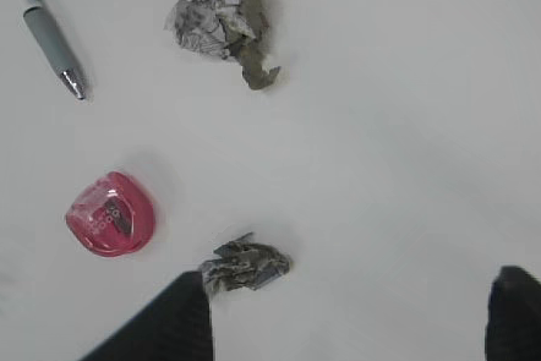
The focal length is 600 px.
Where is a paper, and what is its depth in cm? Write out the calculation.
Location: (222, 25)
Opposite edges: (181, 47), (267, 22)
Size in the image = sqrt((267 - 181)^2 + (47 - 22)^2) = 90 px
True size ≈ 4.6 cm
Depth = focal length * true size / size in the image = 600 * 4.6 / 90 = 30.7 cm
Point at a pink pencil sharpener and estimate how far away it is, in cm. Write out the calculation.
Location: (110, 219)
Opposite edges: (85, 189), (142, 247)
Size in the image = sqrt((142 - 85)^2 + (247 - 189)^2) = 81 px
True size ≈ 4.2 cm
Depth = focal length * true size / size in the image = 600 * 4.2 / 81 = 31.1 cm
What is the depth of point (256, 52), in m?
0.317
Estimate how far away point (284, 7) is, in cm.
32.1
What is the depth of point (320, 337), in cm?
31.2
